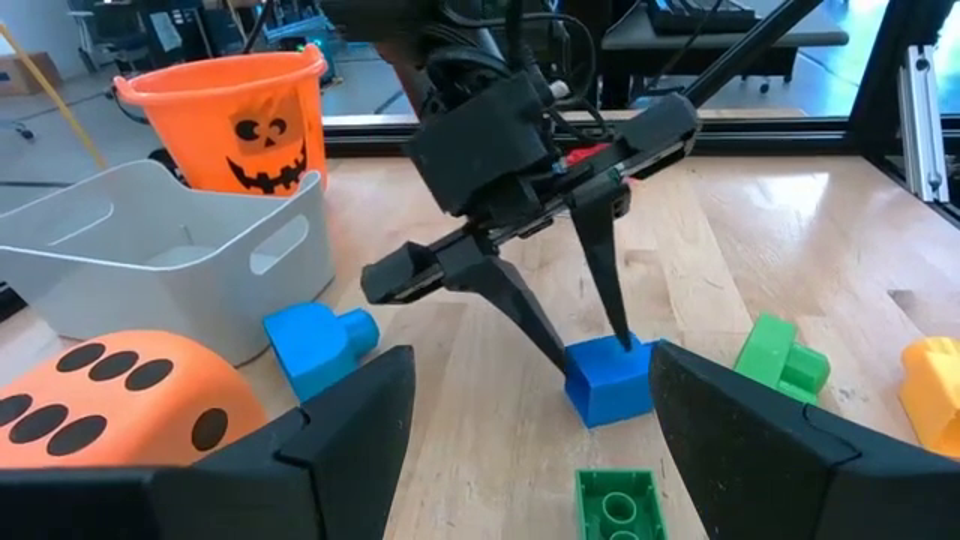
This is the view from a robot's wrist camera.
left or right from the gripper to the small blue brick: right
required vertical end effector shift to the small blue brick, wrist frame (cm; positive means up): -7.3
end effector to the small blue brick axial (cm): 10.6
